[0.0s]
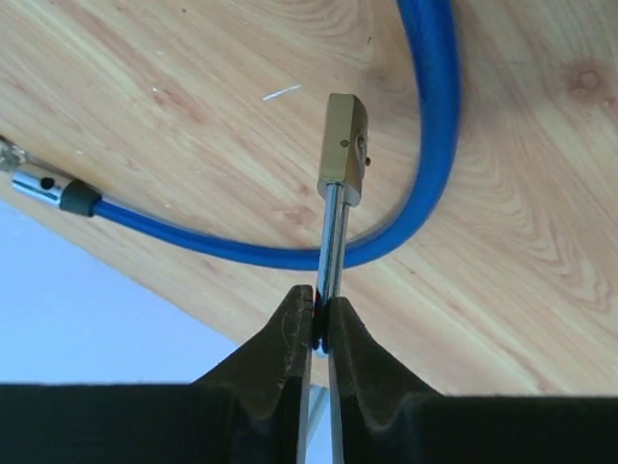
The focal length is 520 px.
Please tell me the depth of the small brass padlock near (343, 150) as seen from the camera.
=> Depth: 14.7 centimeters.
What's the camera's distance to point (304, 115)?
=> About 20.1 centimeters from the camera.
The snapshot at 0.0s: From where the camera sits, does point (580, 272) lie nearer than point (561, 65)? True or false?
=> false
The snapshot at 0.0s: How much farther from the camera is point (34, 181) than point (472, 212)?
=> Point (34, 181) sits 17.3 centimeters further back.
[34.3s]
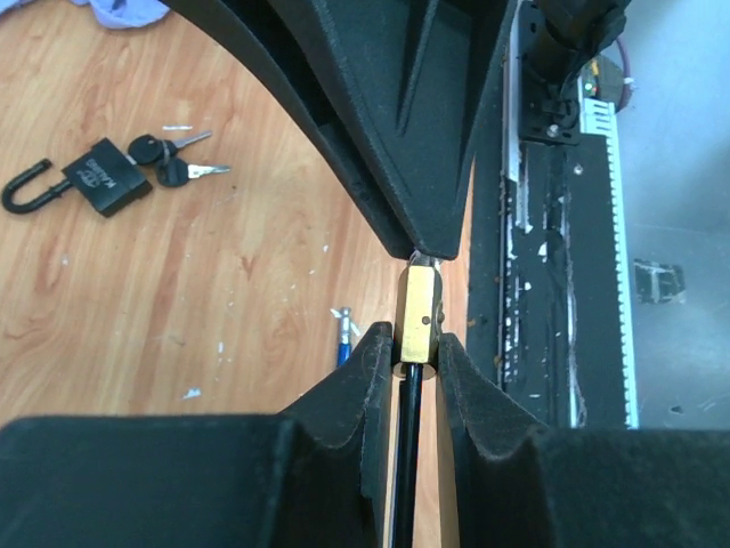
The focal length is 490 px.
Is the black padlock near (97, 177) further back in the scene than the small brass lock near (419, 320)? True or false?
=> true
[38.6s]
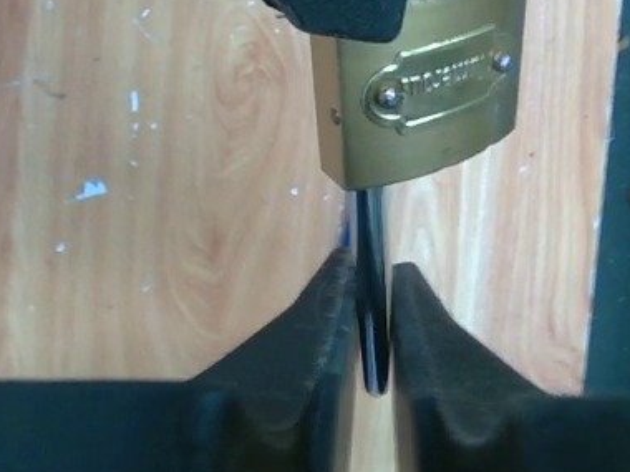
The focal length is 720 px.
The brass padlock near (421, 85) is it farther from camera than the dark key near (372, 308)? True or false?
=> false
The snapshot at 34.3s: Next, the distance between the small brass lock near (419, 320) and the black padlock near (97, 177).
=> 41.1 centimeters or so.
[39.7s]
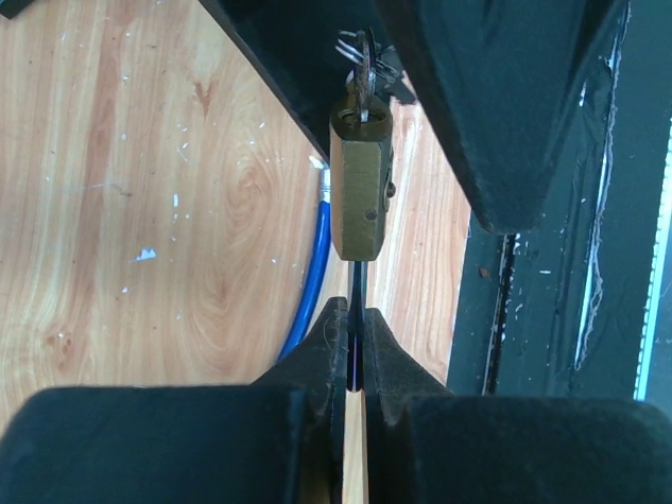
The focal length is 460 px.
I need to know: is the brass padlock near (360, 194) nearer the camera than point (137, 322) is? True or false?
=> true
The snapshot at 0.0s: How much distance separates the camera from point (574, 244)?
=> It's roughly 19.6 centimeters from the lens.
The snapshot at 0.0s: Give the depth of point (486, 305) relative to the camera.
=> Somewhere near 27.7 centimeters.
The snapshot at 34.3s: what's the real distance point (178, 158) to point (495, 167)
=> I'd say 31.4 centimeters.
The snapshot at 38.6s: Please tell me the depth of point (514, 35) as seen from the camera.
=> Looks like 9.2 centimeters.
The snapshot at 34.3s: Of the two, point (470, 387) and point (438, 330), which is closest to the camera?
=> Point (470, 387).
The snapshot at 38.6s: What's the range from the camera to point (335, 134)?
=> Depth: 9.2 centimeters.
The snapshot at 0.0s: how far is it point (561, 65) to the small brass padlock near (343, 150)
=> Approximately 6.1 centimeters.
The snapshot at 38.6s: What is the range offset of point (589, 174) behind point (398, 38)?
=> That's about 23.2 centimeters.
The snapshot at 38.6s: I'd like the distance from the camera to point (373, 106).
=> Maybe 8.8 centimeters.
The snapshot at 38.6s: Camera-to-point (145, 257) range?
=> The camera is 31.9 centimeters from point (145, 257).
